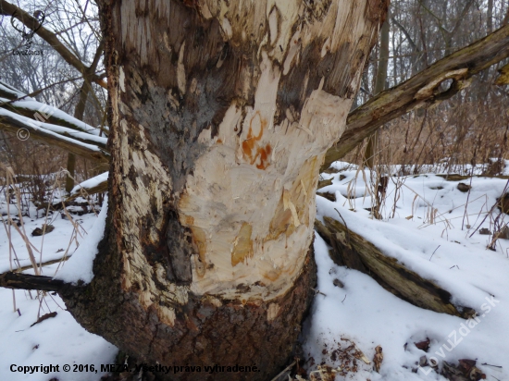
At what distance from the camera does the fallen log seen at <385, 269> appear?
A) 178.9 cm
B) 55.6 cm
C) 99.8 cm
C) 99.8 cm
